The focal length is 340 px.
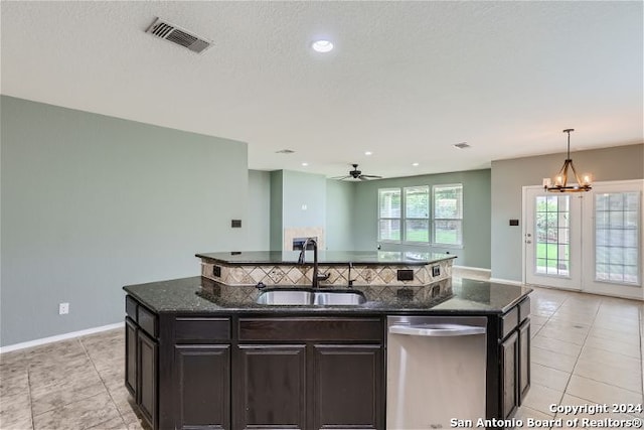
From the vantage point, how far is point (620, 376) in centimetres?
295

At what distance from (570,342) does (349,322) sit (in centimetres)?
319

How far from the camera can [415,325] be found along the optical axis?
1.93m

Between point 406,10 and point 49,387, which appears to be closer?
point 406,10

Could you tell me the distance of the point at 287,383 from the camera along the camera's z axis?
1.93 meters

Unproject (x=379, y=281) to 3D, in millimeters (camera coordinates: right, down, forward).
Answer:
(448, 514, 2627)

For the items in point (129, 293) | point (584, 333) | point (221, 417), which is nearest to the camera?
point (221, 417)

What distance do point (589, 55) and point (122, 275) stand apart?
5.16 m

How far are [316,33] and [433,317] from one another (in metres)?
1.94

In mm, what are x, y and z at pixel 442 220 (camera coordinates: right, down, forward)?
(3317, 139, 9367)

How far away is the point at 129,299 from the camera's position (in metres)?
2.37

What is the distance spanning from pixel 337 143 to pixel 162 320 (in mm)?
4179

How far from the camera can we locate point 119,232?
13.8ft

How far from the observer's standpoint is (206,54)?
254 cm

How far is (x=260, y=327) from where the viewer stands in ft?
6.31

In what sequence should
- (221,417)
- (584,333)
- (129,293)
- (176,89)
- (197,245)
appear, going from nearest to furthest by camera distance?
(221,417), (129,293), (176,89), (584,333), (197,245)

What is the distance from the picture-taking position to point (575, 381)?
2852 mm

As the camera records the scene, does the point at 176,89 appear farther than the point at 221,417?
Yes

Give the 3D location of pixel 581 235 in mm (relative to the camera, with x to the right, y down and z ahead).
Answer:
(4673, 363, 6125)

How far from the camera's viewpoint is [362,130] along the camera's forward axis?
4.68 metres

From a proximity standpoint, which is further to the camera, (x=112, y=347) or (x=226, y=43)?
(x=112, y=347)

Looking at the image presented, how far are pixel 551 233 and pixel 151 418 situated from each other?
23.1 feet

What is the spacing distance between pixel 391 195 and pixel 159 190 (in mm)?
7379
